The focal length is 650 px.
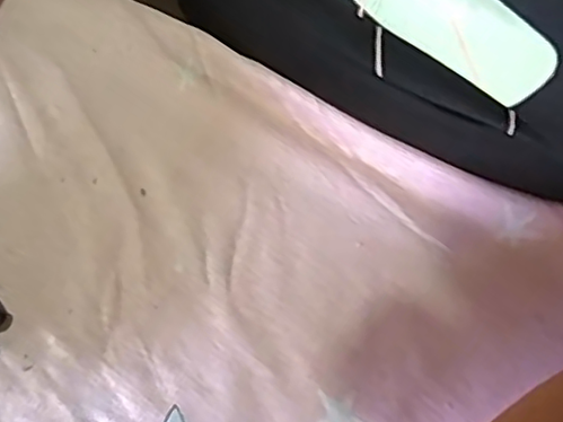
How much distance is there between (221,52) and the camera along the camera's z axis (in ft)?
0.96

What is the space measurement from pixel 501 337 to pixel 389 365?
1.96 inches

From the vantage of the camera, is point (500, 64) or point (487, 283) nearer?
point (500, 64)

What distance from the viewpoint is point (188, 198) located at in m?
0.28

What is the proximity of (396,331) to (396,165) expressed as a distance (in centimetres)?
7.1

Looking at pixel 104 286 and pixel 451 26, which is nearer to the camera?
pixel 451 26

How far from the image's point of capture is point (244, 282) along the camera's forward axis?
0.918 ft

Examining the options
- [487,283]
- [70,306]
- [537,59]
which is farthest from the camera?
[487,283]

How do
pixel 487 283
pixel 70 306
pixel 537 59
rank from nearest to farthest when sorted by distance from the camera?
1. pixel 537 59
2. pixel 70 306
3. pixel 487 283

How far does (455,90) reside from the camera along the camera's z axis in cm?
24.9

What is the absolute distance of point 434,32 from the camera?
8.92 inches

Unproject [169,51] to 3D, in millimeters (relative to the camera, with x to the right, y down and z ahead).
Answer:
(-51, -72, 288)

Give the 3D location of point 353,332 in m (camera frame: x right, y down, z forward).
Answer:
(0.030, 0.051, 0.283)

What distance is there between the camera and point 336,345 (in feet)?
0.93

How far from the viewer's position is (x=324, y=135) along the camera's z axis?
0.30 m

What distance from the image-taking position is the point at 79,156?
27.8cm

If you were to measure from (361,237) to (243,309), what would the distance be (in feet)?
0.20

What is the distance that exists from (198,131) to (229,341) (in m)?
0.09

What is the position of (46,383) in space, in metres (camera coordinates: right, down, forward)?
(-0.097, 0.071, 0.263)

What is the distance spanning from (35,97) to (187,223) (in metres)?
0.09

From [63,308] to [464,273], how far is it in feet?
0.56

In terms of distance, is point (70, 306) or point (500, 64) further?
point (70, 306)

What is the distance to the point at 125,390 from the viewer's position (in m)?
0.27
